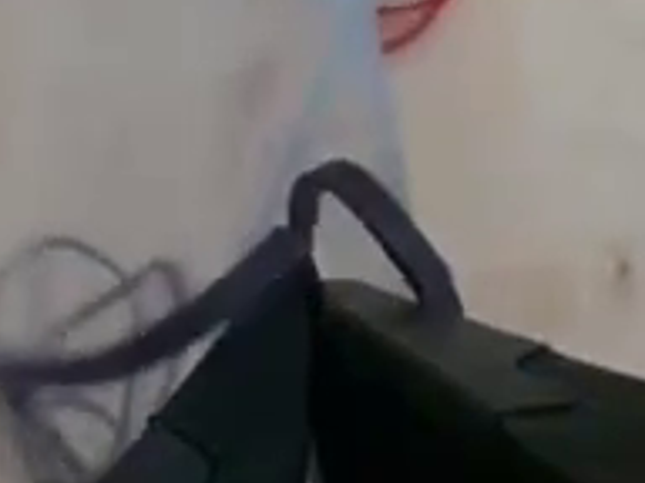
What's the camera's distance to pixel (270,62)? It's about 28.9 cm away.
Say which is nearer to the lens: pixel (586,186) or pixel (246,387). Pixel (246,387) is closer.
What's the depth of pixel (394,51) in this frame? The camera is 29.6 cm from pixel (394,51).
Depth to pixel (5,135), please. 27.2 cm.
What's the camera depth reading for pixel (525,310)? Pixel (525,310) sits about 29.2 cm away.
Please report the distance between the lens and pixel (45,189). About 27.2 cm.
Please give distance of pixel (525,310) from pixel (394,51). 7.6 cm or so.
